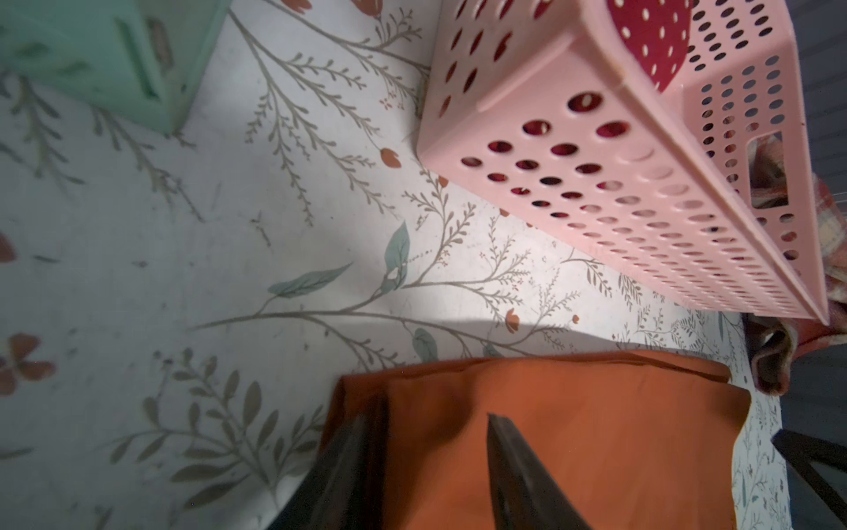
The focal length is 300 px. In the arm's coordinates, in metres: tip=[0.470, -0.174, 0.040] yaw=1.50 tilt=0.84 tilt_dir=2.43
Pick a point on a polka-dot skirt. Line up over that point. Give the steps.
Polka-dot skirt: pixel (651, 32)
Spot straight below the gripper: (400, 420)
Error right in the picture ~ 0.061 m
Error up in the picture ~ 0.128 m
Picture right, in the arm's axes = (cos(yaw), sin(yaw)) = (cos(1.50), sin(1.50)) = (0.071, 0.997)
Picture up, in the arm's axes = (-sin(yaw), cos(yaw)) = (-0.997, 0.071)
Move = error right * picture right + error up * picture up = 0.061 * (0.071, 0.997) + 0.128 * (-0.997, 0.071) = (-0.123, 0.070) m
Goal = tip + move = (0.470, -0.174) + (-0.123, 0.070) = (0.347, -0.104) m
Length of the move = sqrt((-0.123)**2 + 0.070**2) = 0.142 m
Lined up to begin with (within 0.02 m)? 0.142 >= 0.02, so no
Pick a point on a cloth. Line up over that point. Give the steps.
Cloth: pixel (573, 436)
Spot straight below the gripper: (400, 420)
Error right in the picture ~ 0.115 m
Error up in the picture ~ -0.027 m
Picture right, in the arm's axes = (cos(yaw), sin(yaw)) = (cos(1.50), sin(1.50)) = (0.071, 0.997)
Picture up, in the arm's axes = (-sin(yaw), cos(yaw)) = (-0.997, 0.071)
Move = error right * picture right + error up * picture up = 0.115 * (0.071, 0.997) + (-0.027) * (-0.997, 0.071) = (0.035, 0.113) m
Goal = tip + move = (0.470, -0.174) + (0.035, 0.113) = (0.505, -0.061) m
Length of the move = sqrt(0.035**2 + 0.113**2) = 0.118 m
Lined up to begin with (within 0.02 m)? 0.118 >= 0.02, so no
